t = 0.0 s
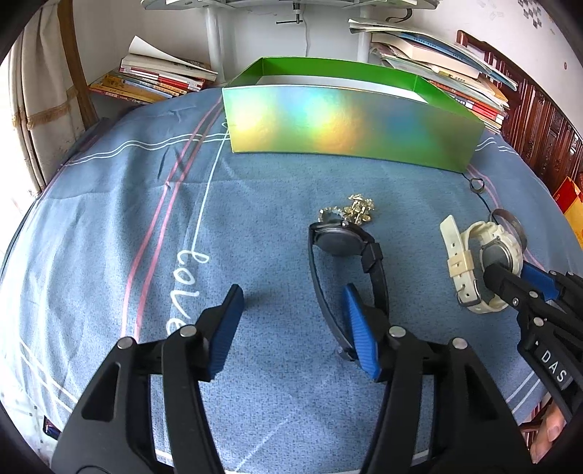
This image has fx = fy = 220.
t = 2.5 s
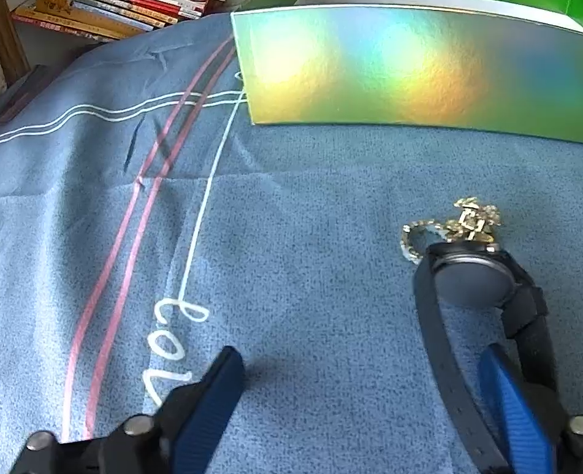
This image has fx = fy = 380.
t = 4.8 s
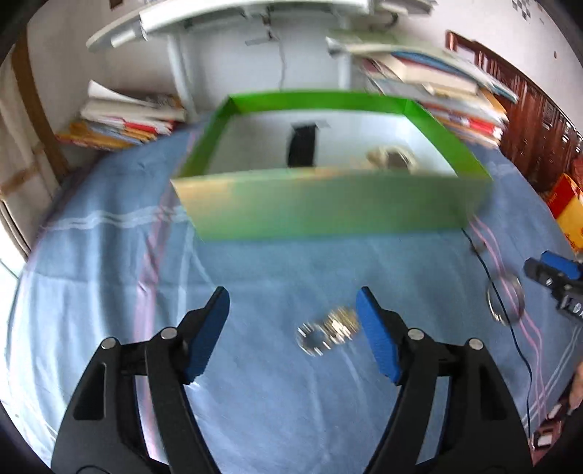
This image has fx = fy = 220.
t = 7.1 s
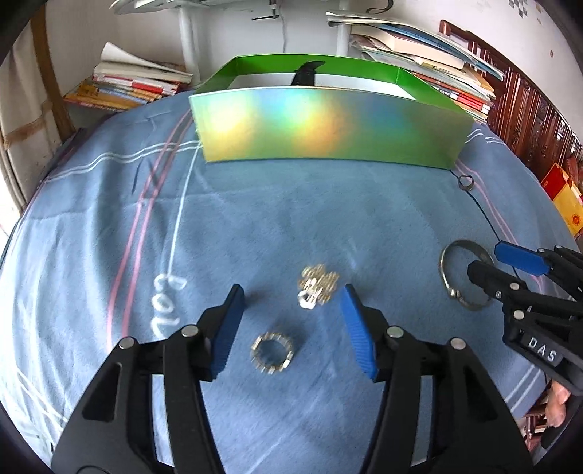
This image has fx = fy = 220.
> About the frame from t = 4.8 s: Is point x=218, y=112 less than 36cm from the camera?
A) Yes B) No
A) Yes
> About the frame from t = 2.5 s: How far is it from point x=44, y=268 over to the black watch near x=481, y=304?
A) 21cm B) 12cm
A) 21cm
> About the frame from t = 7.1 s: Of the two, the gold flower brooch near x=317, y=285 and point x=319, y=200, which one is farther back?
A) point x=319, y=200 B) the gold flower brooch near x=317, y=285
A) point x=319, y=200
